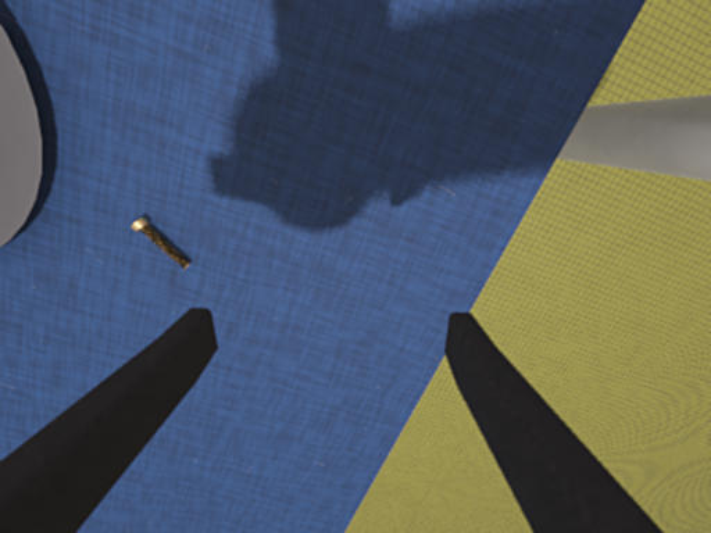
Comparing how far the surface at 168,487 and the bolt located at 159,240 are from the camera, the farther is the surface at 168,487.
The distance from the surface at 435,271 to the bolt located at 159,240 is 8in.
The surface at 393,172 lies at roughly 10in from the camera.
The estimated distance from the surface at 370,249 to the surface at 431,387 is 44in.
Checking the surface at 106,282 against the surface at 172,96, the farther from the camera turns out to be the surface at 106,282.
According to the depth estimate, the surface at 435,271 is 11in from the camera.
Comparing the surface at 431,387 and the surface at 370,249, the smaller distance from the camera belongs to the surface at 370,249.
